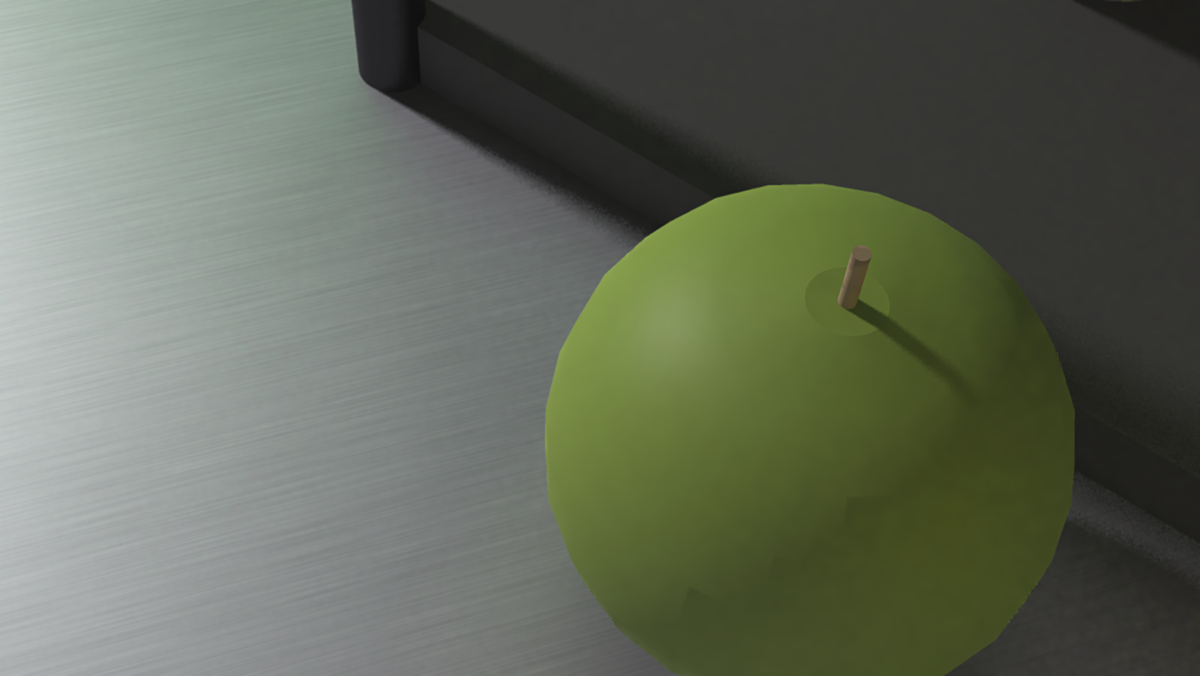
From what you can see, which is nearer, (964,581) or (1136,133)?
(964,581)

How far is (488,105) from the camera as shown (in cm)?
31.0

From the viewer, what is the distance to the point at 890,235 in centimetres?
21.2

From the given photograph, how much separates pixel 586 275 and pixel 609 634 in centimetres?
7.3

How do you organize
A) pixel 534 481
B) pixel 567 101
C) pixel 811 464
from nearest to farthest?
1. pixel 811 464
2. pixel 534 481
3. pixel 567 101

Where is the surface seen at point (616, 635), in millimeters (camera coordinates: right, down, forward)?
(3, 48, 252)

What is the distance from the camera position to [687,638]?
0.209 metres

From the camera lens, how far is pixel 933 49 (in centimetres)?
31.1

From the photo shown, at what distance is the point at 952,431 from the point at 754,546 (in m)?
0.029

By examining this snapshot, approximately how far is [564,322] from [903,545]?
105 millimetres

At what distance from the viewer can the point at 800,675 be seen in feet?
0.680

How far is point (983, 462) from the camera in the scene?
19.9 cm

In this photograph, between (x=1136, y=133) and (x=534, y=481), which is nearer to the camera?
(x=534, y=481)

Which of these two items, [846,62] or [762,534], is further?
[846,62]

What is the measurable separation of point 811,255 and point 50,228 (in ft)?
0.517

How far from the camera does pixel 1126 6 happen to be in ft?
1.052

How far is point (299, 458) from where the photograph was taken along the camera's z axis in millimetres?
268

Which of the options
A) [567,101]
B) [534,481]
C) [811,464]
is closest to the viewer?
[811,464]

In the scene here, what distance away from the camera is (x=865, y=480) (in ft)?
0.639

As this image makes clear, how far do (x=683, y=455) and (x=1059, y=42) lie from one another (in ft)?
0.521

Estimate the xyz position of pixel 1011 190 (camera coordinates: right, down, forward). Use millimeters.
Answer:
(77, -27, 290)

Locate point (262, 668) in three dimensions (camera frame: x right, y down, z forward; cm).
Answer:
(-5.3, 5.2, 24.5)
